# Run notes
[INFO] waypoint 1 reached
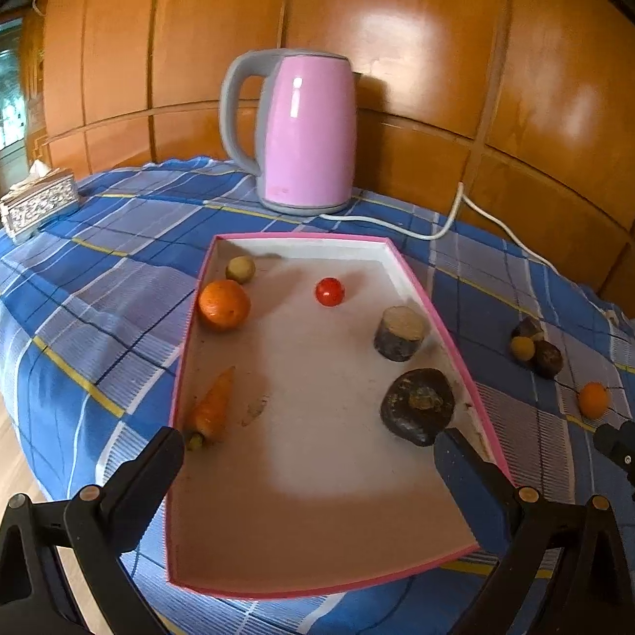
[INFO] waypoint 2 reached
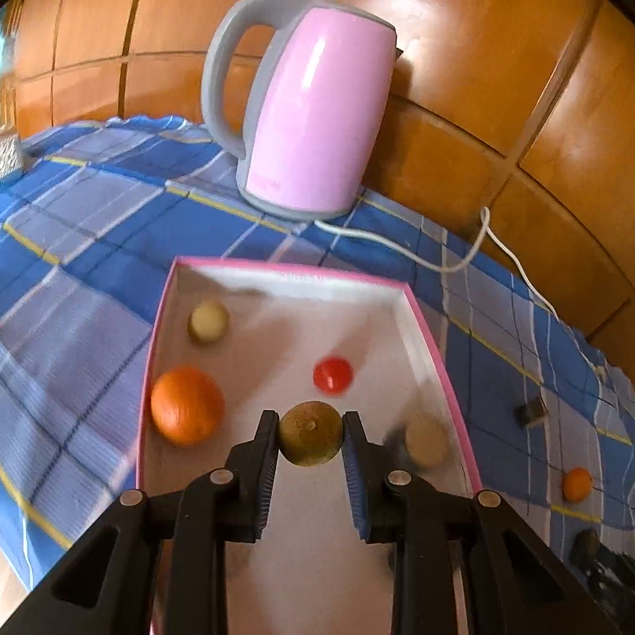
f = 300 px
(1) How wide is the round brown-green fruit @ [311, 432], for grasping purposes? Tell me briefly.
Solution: 23 mm wide.
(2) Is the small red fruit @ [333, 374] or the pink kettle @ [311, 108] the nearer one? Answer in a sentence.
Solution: The closer one is the small red fruit.
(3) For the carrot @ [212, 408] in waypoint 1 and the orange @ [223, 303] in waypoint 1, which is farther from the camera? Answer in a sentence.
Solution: The orange is further away.
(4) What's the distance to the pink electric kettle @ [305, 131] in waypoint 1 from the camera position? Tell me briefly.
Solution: 313 mm, roughly.
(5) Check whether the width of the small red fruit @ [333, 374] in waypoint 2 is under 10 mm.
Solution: no
